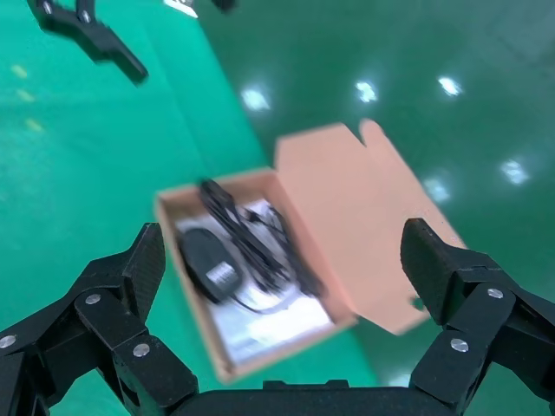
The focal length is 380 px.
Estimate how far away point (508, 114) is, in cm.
91.3
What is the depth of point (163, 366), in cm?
7.7
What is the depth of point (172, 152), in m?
0.59
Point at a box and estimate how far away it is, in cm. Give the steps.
Pixel: (343, 190)
Edge pixels: (276, 149), (346, 327)
Apparent size = √((346 - 276)² + (327 - 149)²) = 191 px
Actual size ≈ 27.2 cm
Distance = focal length × actual size / apparent size = 380 × 27.2 / 191 = 54.1 cm
